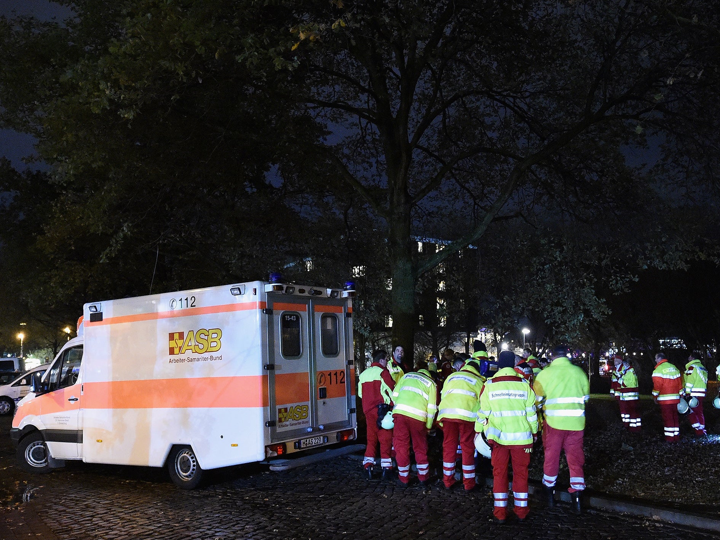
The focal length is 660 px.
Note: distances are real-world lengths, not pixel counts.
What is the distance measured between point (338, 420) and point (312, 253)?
337 inches

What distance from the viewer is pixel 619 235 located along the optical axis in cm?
1490

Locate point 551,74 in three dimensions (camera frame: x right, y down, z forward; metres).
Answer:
(4.06, -4.15, 13.94)

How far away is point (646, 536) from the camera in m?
6.70

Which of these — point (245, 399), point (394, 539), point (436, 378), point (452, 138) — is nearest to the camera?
point (394, 539)

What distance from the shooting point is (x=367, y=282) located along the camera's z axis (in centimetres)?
1962

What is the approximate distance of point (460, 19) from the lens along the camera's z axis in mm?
12466

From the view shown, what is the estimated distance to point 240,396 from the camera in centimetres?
894

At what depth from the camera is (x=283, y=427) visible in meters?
9.04

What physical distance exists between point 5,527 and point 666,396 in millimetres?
11211

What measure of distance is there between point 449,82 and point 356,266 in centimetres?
592

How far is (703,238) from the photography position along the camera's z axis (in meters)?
14.4

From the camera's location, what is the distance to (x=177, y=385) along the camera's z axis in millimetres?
9662

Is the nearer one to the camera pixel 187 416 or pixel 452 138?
pixel 187 416

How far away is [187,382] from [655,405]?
18.3 metres

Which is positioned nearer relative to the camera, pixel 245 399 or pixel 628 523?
pixel 628 523

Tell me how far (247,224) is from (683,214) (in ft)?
34.4

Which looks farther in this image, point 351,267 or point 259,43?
point 351,267

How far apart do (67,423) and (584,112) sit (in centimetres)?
1095

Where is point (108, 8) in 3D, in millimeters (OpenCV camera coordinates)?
(-5042, -5252, 13238)

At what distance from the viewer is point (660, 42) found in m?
10.2

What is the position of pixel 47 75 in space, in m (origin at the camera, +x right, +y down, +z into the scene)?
(-6.60, -4.10, 13.96)

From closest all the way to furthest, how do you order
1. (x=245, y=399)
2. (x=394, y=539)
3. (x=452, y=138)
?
(x=394, y=539)
(x=245, y=399)
(x=452, y=138)
